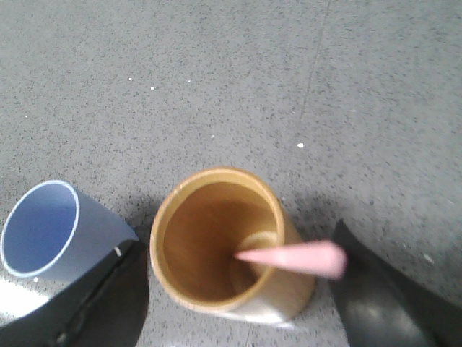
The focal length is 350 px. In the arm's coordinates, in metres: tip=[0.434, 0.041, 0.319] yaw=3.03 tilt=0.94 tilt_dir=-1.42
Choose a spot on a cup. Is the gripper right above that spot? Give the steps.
Cup: at (221, 212)
Spot straight below the gripper: (326, 327)
Gap right in the image ≈ -0.052 m
Gap up in the image ≈ 0.071 m
Image right, in the arm's axes = (cos(yaw), sin(yaw)) = (cos(3.03), sin(3.03)) = (-0.994, 0.111)
Image up, in the arm's axes = (-sin(yaw), cos(yaw)) = (-0.111, -0.994)
Move = gap right · image right + gap up · image up = -0.052 · (-0.994, 0.111) + 0.071 · (-0.111, -0.994) = (0.044, -0.076) m
Goal = tip + move = (0.434, 0.041) + (0.044, -0.076) = (0.478, -0.035) m
Distance to move = √(0.044² + (-0.076)²) = 0.088 m
Lined up (within 0.02 m)? 0.088 ≥ 0.02, so no
